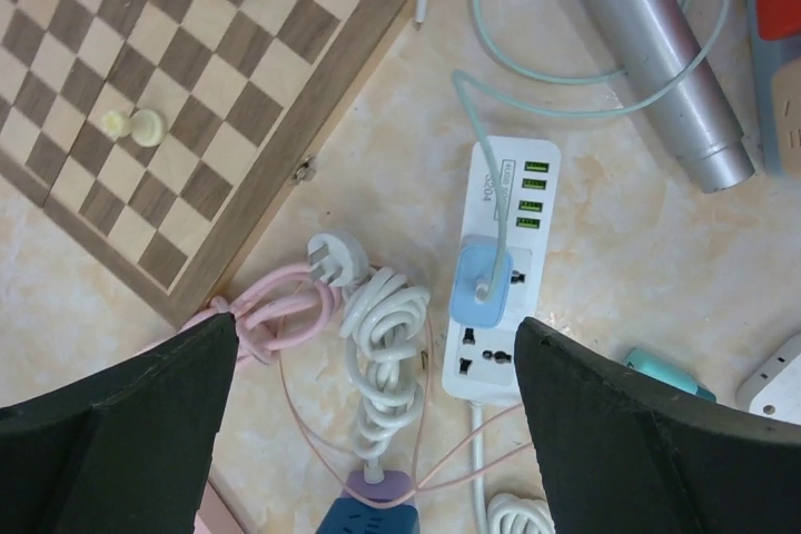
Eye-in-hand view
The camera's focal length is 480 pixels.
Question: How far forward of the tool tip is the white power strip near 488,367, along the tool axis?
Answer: 6.0 cm

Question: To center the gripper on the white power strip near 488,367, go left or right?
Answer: right

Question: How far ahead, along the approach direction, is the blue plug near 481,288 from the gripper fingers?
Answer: 5.7 cm

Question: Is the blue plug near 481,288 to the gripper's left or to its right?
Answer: right

